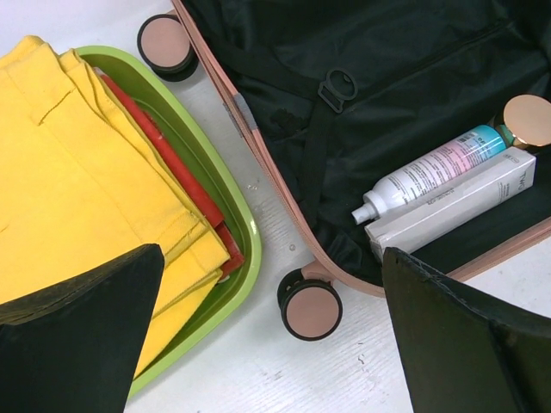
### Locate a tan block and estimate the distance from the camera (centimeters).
I don't see any tan block in this image.

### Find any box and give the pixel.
column 455, row 206

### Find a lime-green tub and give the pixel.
column 244, row 232

